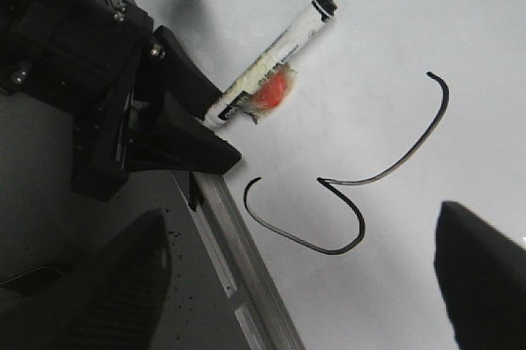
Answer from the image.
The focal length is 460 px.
1. fingertips—the marker at [282, 54] distance? [centimeters] Round it. Answer in JSON.
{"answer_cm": 19}
